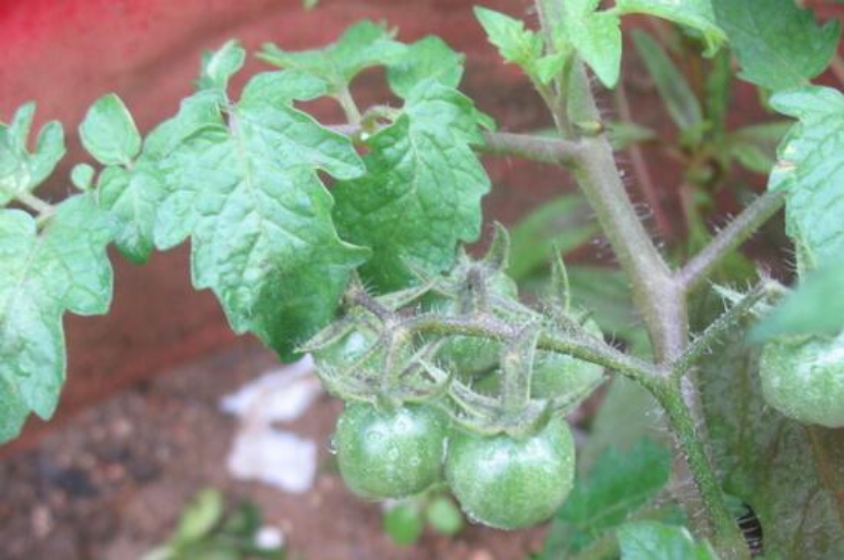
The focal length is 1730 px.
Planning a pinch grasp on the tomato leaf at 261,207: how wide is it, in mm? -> 41 millimeters
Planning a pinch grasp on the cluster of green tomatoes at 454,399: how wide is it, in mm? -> 52 millimeters
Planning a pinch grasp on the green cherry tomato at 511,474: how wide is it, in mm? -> 23 millimeters
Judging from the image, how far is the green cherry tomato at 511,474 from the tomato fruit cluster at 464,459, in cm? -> 1.0 centimeters
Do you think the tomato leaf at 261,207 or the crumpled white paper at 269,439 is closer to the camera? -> the tomato leaf
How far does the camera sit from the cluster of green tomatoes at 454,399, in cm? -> 31.8 centimeters
